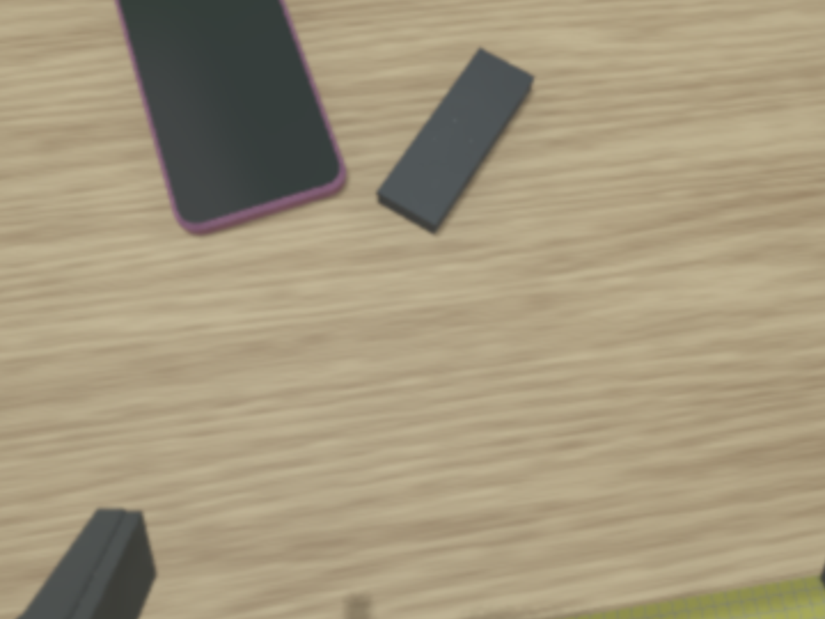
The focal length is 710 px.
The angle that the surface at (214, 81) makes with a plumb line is 90°.
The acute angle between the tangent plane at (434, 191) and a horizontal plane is 0°.
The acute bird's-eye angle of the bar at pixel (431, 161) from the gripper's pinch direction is 59°.
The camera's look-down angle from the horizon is 72°.
